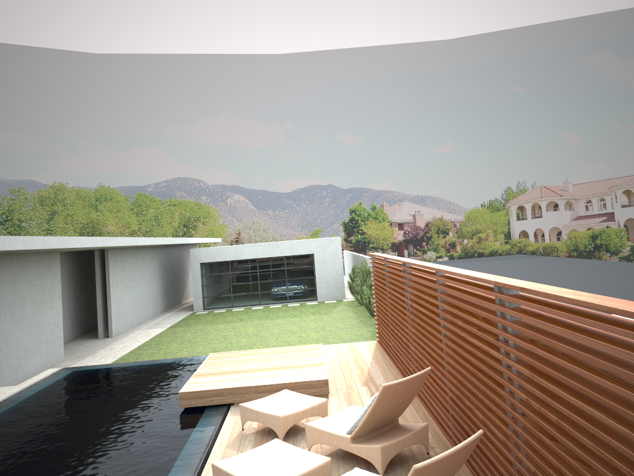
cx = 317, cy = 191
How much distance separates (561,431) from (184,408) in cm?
562

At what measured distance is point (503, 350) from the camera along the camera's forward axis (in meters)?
3.82

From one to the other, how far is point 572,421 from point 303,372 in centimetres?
534

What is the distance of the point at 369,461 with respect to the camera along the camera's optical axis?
485 centimetres

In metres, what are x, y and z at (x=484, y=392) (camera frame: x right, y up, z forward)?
(1.29, -1.53, 4.20)

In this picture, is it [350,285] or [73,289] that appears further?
[350,285]

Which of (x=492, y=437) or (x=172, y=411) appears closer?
(x=492, y=437)

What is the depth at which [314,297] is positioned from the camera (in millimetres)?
24653

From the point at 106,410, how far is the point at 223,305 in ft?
56.2

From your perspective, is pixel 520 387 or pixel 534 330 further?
pixel 520 387

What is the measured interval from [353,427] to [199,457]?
1.72m

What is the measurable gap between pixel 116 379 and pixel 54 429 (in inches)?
97.7

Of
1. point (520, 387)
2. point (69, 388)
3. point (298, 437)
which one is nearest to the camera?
point (520, 387)

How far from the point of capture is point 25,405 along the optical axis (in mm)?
8183

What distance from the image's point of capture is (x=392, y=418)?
17.3 ft

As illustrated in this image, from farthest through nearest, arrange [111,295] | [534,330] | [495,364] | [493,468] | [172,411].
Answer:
[111,295] > [172,411] > [493,468] > [495,364] > [534,330]

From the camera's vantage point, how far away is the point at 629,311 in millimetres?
2213

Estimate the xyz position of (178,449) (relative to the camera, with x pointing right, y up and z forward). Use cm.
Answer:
(-149, -277, 591)

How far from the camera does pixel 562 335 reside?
10.0ft

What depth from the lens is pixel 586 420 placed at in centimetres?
268

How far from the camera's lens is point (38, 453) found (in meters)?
6.10

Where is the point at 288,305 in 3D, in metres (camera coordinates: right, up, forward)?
(-1.22, -4.91, 23.62)

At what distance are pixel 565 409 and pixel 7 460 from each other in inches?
232
